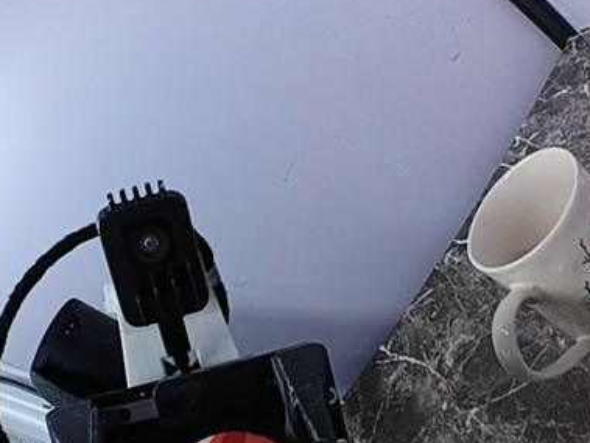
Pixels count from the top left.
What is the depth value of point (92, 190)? 616 mm
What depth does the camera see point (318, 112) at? 663 mm
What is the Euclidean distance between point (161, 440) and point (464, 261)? 475 mm
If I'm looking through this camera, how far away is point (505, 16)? 704 mm
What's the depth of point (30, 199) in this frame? 603 mm
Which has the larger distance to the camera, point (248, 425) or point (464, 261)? Point (464, 261)
